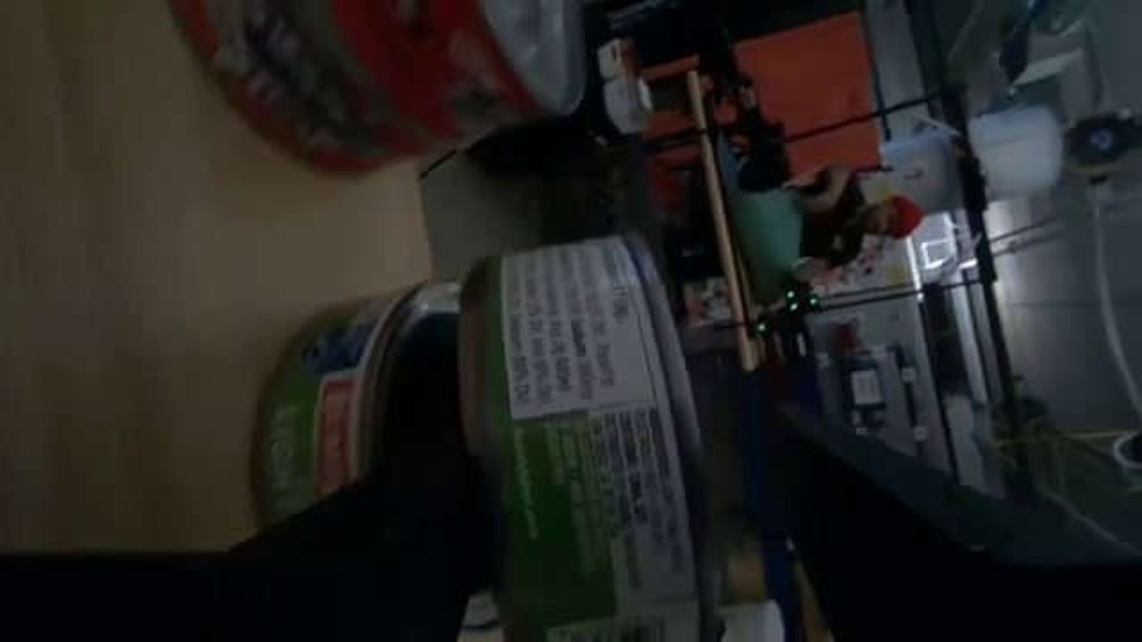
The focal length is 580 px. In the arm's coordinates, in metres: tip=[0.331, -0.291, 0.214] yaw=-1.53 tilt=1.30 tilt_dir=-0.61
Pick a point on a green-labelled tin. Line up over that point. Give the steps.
Green-labelled tin: pixel (580, 436)
Going straight down, the gripper lands at: (317, 468)
Gap right in the picture ≈ -0.025 m, after correcting for the viewing angle (in raw pixels, the point is right of the landing spot)
Gap up in the picture ≈ -0.011 m, after correcting for the viewing angle (in raw pixels, the point is above the landing spot)
Picture right, in the arm's axes = (cos(yaw), sin(yaw)) = (cos(-1.53), sin(-1.53)) = (0.041, -0.999)
Picture up, in the arm's axes = (-sin(yaw), cos(yaw)) = (0.999, 0.041)
Move = gap right * picture right + gap up * picture up = -0.025 * (0.041, -0.999) + (-0.011) * (0.999, 0.041) = (-0.012, 0.025) m
Goal = tip + move = (0.331, -0.291) + (-0.012, 0.025) = (0.319, -0.266) m
Length of the move = sqrt((-0.012)^2 + 0.025^2) = 0.028 m
Lined up before the move (within 0.02 m)? 0.028 >= 0.02, so no
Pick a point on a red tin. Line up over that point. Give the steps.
Red tin: pixel (384, 72)
Going straight down, the gripper lands at: (317, 468)
Gap right in the picture ≈ -0.042 m, after correcting for the viewing angle (in raw pixels, the point is right of the landing spot)
Gap up in the picture ≈ 0.071 m
Picture right, in the arm's axes = (cos(yaw), sin(yaw)) = (cos(-1.53), sin(-1.53)) = (0.041, -0.999)
Picture up, in the arm's axes = (-sin(yaw), cos(yaw)) = (0.999, 0.041)
Move = gap right * picture right + gap up * picture up = -0.042 * (0.041, -0.999) + 0.071 * (0.999, 0.041) = (0.069, 0.045) m
Goal = tip + move = (0.331, -0.291) + (0.069, 0.045) = (0.400, -0.246) m
Length of the move = sqrt(0.069^2 + 0.045^2) = 0.082 m
Lined up before the move (within 0.02 m)? 0.082 >= 0.02, so no
